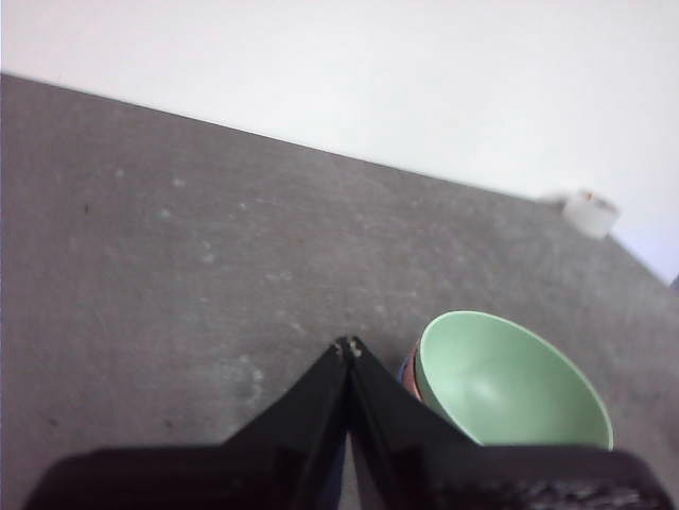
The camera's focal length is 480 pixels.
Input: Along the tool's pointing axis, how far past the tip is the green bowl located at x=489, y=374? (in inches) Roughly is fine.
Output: 10
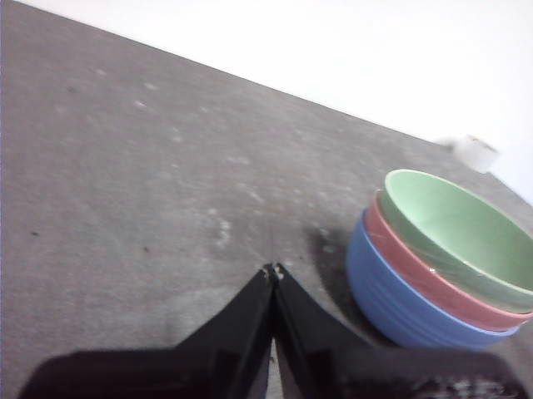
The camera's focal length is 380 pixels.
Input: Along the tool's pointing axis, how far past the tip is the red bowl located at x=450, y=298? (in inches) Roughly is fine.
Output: 4
